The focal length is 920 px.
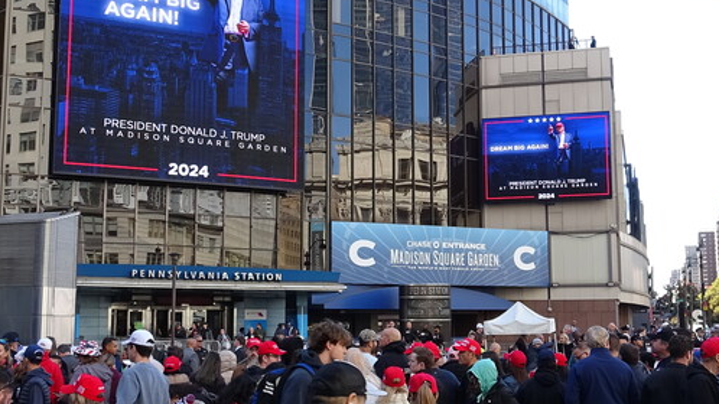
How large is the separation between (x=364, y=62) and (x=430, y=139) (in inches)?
213

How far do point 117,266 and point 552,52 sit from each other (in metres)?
25.7

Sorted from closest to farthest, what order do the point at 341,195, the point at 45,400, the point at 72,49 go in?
the point at 45,400 → the point at 72,49 → the point at 341,195

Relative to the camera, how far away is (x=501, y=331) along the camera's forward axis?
25244 millimetres

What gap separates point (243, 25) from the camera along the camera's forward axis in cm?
3815

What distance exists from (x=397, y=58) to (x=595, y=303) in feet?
52.7

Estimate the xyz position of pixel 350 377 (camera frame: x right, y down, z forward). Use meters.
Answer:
(-0.04, 0.75, 3.92)

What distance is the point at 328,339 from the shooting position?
23.7 feet

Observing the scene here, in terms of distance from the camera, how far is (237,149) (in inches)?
1479

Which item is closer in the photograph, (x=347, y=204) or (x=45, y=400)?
(x=45, y=400)

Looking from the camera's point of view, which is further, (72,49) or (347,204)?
(347,204)

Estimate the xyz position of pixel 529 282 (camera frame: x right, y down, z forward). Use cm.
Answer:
(865, 409, 4673)

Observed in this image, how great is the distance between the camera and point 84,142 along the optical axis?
34992 millimetres

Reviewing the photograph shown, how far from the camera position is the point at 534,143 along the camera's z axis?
47571mm

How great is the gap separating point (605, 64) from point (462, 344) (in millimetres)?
39653

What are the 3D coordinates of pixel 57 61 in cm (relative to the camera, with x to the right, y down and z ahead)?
(-1143, -533, 3520)

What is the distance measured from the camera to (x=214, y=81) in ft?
122

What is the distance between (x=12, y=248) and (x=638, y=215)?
56653mm

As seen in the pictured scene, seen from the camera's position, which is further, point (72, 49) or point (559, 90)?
point (559, 90)

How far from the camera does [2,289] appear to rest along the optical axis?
77.4 ft

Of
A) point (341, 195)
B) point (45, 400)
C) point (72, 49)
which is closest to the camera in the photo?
point (45, 400)

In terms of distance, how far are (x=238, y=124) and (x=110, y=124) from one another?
511 cm

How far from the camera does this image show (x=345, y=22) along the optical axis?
1794 inches
